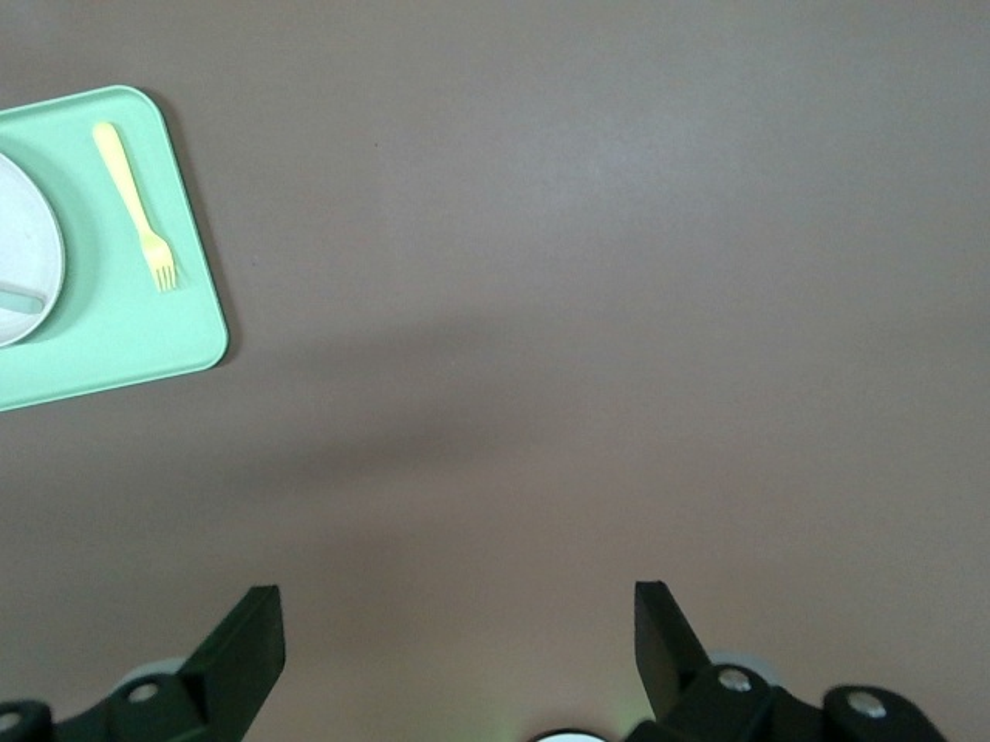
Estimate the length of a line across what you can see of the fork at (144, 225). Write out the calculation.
Actual size ≈ 15.7 cm
Edges: (102, 123), (171, 288)
Apparent size = √((171 - 102)² + (288 - 123)²) = 179 px
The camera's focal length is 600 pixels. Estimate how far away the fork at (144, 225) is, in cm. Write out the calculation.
Distance = focal length × actual size / apparent size = 600 × 15.7 / 179 = 52.6 cm
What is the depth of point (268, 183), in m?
0.555
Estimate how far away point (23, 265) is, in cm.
56.6
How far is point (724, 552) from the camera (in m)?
0.626
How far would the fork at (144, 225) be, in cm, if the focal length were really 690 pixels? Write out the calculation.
Distance = focal length × actual size / apparent size = 690 × 15.7 / 179 = 60.5 cm
